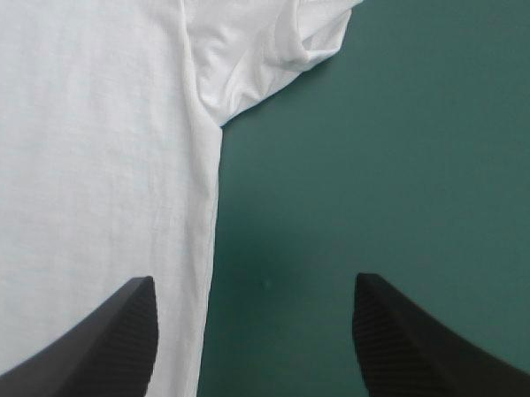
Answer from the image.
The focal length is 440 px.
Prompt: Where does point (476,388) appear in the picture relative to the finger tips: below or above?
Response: below

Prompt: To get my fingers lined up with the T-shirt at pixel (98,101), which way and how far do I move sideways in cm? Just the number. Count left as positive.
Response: 8.1

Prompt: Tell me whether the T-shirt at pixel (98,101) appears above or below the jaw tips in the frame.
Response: above

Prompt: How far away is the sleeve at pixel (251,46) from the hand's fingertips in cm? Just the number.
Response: 16.7

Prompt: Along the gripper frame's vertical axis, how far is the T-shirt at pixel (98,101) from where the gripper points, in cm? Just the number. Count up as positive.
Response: 3.5

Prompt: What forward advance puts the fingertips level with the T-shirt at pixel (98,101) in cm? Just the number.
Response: 13.6

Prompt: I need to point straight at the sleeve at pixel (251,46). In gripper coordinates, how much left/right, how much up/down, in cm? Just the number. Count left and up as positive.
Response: [-0.1, 6.3]

